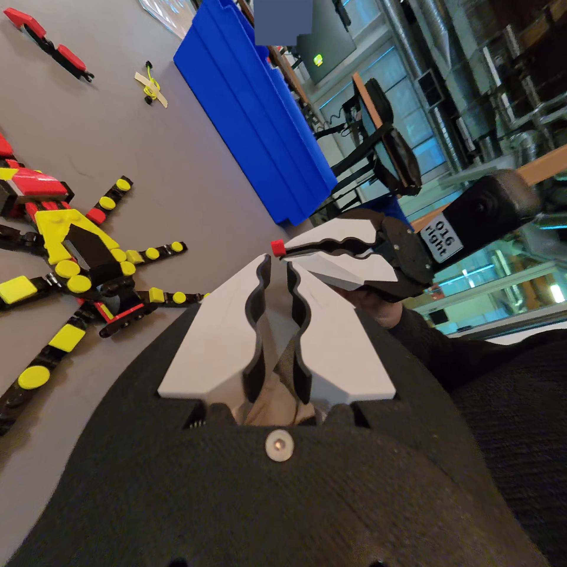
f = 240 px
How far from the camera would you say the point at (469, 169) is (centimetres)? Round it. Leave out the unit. 423
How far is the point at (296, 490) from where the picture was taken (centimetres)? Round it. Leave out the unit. 4
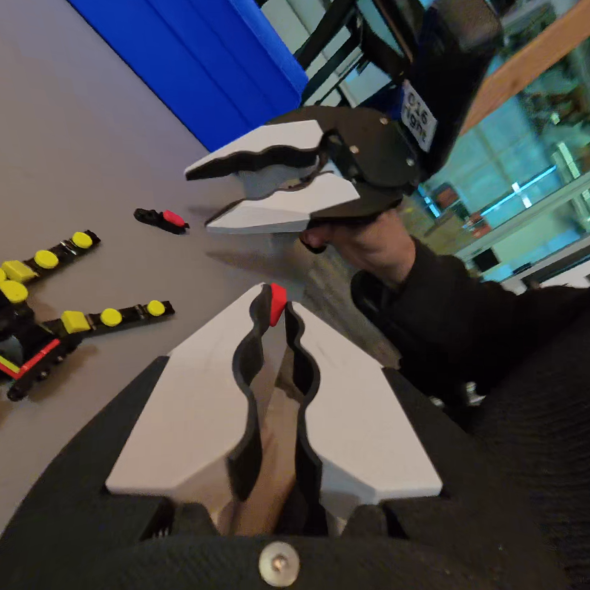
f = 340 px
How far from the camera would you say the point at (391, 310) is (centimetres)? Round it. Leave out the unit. 38
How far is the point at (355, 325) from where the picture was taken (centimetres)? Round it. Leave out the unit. 153
